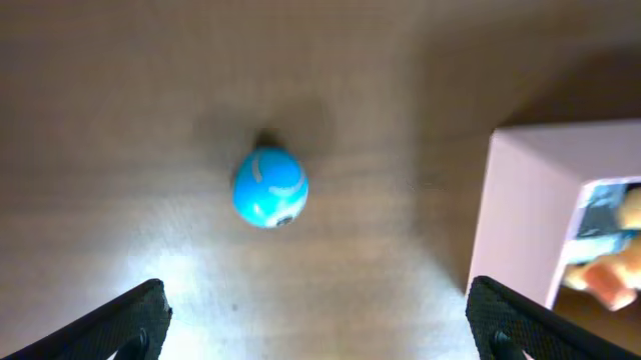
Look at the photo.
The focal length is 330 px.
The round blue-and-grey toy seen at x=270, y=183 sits 6 inches from the gripper's fingertips.
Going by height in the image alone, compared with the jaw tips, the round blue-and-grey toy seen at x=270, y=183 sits higher.
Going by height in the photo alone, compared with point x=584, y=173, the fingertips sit lower.
